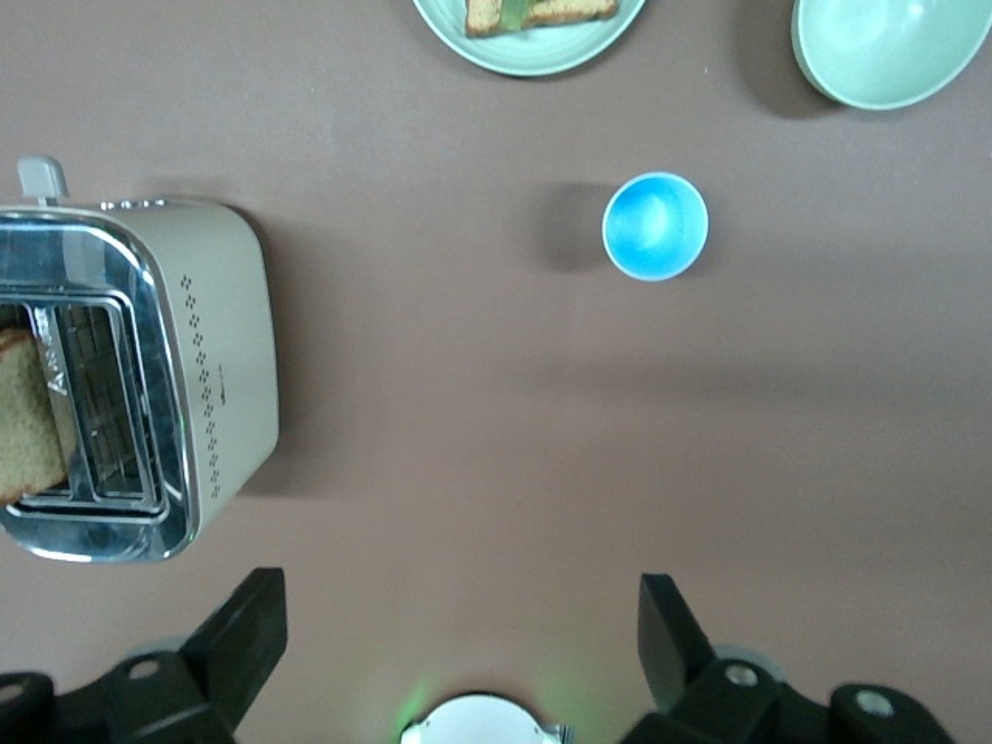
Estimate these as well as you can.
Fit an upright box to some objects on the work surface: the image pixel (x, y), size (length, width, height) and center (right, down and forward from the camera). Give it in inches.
1. blue cup: [656, 225], [3.0, 2.9, 2.6], [5.0, -4.7, 19.2] in

